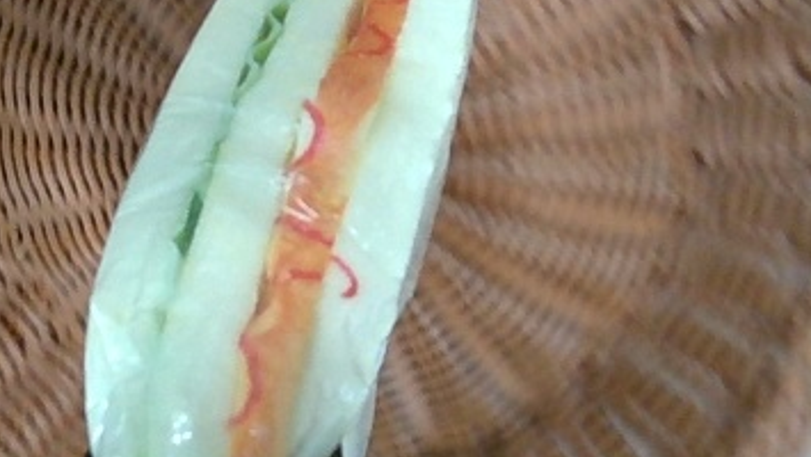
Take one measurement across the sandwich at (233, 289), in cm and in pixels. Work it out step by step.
Physical span ≈ 4.7 cm
Edge pixels: (105, 251), (388, 335)
Span in pixels = √((388 - 105)² + (335 - 251)²) = 295 px
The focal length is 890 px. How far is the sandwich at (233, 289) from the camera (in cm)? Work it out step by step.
Distance from the camera = focal length × physical span / span in pixels = 890 × 4.7 / 295 = 14.2 cm
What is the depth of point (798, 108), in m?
0.209
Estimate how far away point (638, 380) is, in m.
0.250
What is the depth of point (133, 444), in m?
0.129
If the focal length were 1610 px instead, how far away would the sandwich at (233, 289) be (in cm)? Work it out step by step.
Distance from the camera = focal length × physical span / span in pixels = 1610 × 4.7 / 295 = 25.7 cm
